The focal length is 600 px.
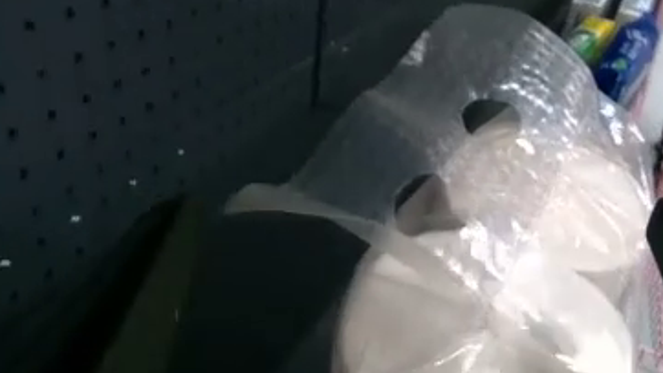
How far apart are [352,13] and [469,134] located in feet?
1.59

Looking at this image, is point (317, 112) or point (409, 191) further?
point (317, 112)

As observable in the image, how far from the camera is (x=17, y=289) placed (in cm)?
34.5

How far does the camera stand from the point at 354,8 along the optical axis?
0.64 m

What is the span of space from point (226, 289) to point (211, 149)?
0.444 feet

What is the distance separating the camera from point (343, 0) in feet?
2.03

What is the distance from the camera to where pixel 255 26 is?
1.653 feet

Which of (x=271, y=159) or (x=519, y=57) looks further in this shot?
(x=271, y=159)

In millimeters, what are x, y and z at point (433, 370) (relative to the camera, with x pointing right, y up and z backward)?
(24, -44, -139)

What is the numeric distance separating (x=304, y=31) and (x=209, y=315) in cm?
29.9

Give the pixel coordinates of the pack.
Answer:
(475, 361)

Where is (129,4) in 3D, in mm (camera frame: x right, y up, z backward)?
(-119, 107, -383)

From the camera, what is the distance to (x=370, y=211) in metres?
0.15

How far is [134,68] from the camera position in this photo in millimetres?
397

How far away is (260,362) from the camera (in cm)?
35.3

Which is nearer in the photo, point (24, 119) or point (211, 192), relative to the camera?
point (24, 119)

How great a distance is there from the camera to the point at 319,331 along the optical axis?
1.239ft

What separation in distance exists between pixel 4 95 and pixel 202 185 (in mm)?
173
